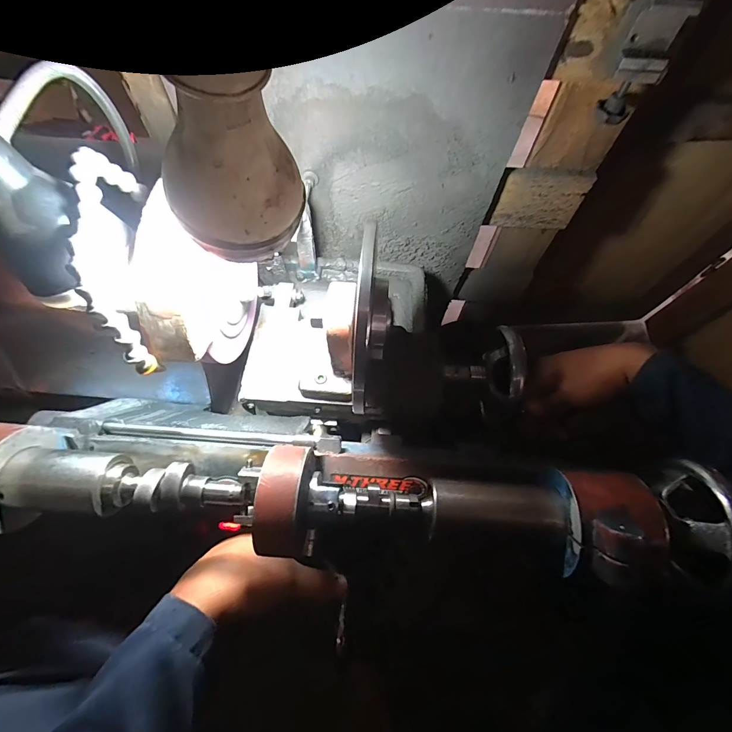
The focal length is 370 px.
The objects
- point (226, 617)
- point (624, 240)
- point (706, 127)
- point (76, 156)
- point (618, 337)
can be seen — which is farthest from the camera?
point (618, 337)

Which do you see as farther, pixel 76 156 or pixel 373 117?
pixel 373 117

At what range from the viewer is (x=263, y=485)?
10.54 inches

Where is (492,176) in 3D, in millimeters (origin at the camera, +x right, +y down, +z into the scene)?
(180, -270, 514)

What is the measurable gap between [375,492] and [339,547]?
1.745 ft

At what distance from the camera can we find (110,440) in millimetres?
356

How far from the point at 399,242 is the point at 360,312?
422 mm

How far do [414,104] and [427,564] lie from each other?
74.6 cm

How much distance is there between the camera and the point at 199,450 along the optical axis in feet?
1.15

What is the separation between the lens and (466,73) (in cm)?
40.5

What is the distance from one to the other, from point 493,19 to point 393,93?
4.88 inches

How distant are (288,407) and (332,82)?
39.1cm

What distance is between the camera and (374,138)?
1.593ft

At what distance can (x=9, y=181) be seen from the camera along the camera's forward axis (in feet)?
0.75

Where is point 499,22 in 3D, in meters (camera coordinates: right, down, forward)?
(0.136, -0.350, 0.361)

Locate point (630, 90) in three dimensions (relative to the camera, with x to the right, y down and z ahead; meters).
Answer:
(0.292, -0.304, 0.392)

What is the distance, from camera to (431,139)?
0.48 m

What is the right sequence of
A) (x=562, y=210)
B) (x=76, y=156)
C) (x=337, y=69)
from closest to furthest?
(x=76, y=156)
(x=337, y=69)
(x=562, y=210)

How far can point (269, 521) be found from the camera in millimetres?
262

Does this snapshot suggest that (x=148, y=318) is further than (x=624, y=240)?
No

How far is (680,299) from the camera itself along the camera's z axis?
42.91 inches

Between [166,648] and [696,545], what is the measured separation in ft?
1.28

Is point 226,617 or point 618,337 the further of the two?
point 618,337
